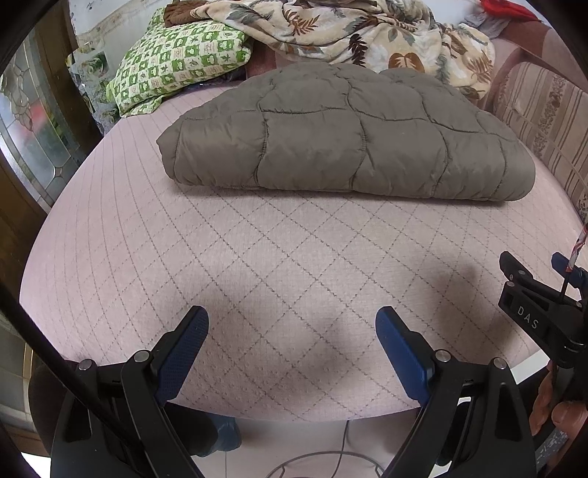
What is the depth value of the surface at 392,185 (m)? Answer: 0.212 m
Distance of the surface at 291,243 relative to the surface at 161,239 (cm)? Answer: 15.2 cm
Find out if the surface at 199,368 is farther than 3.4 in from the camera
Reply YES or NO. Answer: YES
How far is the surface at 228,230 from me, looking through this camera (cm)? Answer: 23.1 cm
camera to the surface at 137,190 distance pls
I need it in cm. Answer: 29.1 cm
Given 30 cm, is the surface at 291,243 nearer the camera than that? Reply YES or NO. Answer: YES
